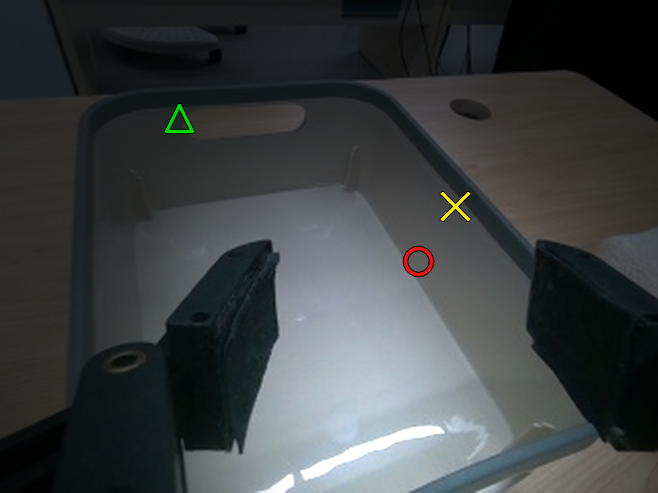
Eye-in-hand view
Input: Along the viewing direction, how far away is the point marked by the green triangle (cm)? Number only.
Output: 29.6
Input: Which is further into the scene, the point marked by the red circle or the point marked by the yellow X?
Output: point marked by the red circle
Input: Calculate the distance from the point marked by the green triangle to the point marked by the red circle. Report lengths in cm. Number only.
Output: 18.4
